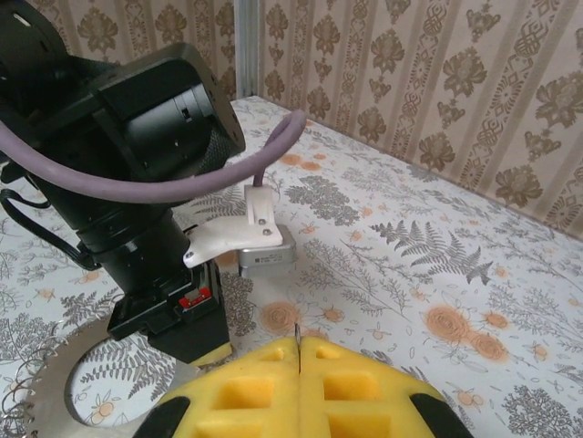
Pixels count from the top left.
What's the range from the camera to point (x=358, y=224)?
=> approx. 48.7 centimetres
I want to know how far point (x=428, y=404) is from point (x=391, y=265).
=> approx. 38.1 centimetres
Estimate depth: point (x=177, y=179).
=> approx. 19.9 centimetres
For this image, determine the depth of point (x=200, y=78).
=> approx. 18.0 centimetres
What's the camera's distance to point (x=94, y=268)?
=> approx. 23.2 centimetres
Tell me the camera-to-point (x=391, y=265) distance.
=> approx. 42.9 centimetres
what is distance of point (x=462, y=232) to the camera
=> approx. 49.0 centimetres
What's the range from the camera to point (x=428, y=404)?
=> approx. 6.1 centimetres
